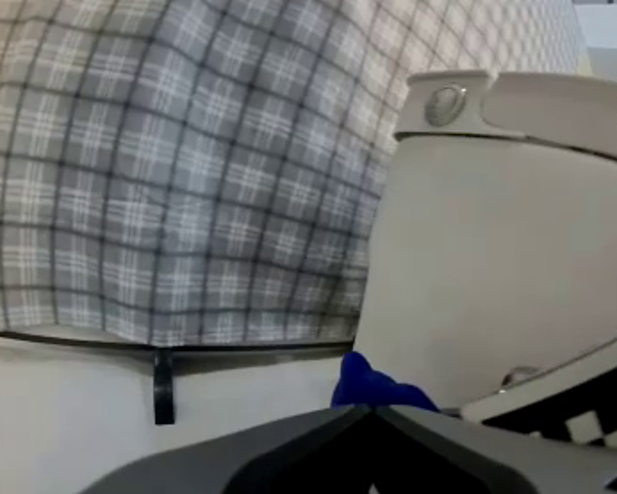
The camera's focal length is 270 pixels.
(1) distance from the grey plaid panel at pixel column 184, row 91 to pixel column 412, row 36?
Solution: 38.9 cm
(2) Checking: how far is pixel column 596, row 145 from my camera right now?
Solution: 11.3 cm
(3) hey which is further back, pixel column 268, row 134 or pixel column 460, row 175
Solution: Pixel column 268, row 134
(4) So how far away from us is the grey plaid panel at pixel column 184, row 91 in this picture?
Solution: 30.1 cm
(5) distance from camera to pixel column 255, row 400?
Solution: 37.3 cm
(6) What is the depth value of pixel column 412, row 36?
Solution: 40.2 cm
